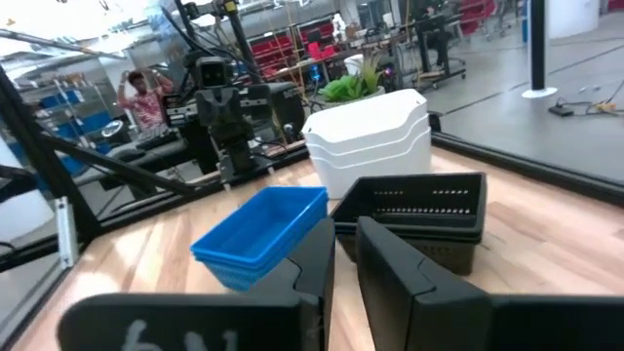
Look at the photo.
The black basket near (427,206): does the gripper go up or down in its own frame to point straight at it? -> down
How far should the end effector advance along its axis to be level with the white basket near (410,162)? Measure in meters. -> 0.389 m
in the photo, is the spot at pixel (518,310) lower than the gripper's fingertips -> yes
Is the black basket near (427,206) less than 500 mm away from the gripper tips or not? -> yes
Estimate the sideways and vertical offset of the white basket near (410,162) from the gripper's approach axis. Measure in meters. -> right by 0.133 m / down by 0.101 m
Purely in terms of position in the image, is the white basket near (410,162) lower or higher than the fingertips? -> higher
